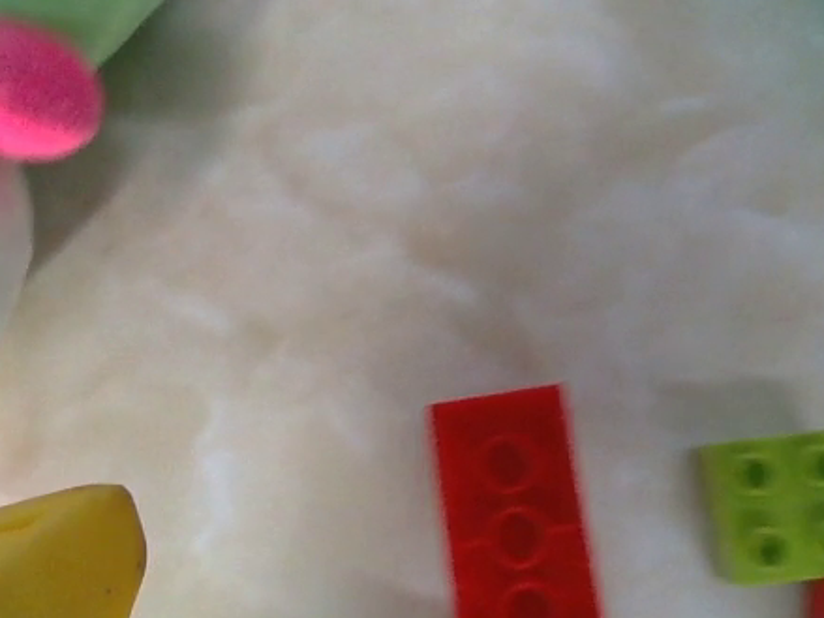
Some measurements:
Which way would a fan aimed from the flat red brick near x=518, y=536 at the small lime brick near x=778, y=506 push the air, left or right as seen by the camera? Right.
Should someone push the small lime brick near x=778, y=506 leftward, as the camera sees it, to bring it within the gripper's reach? Yes.
